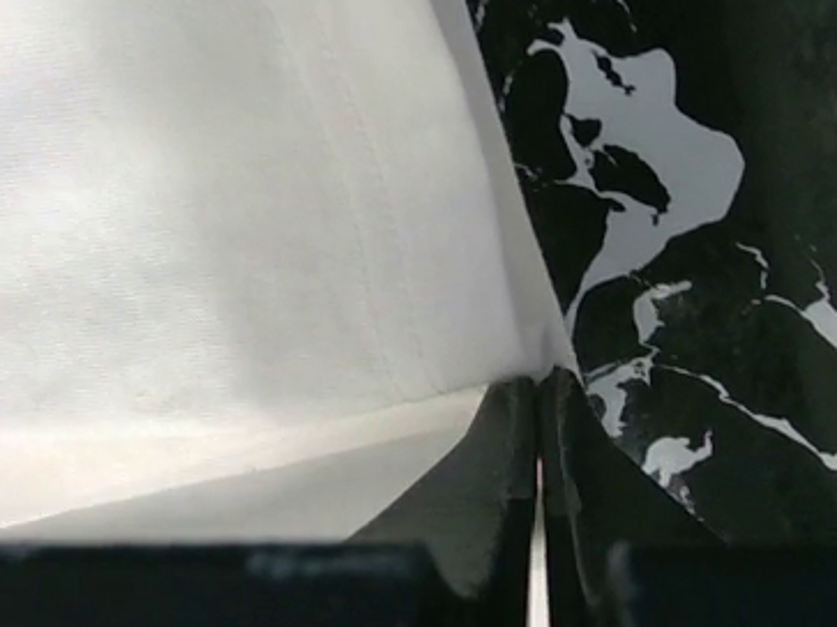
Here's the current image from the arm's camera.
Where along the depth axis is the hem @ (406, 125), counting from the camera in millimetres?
Looks like 131 millimetres.
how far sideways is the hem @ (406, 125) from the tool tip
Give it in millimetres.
That's 19 millimetres left.
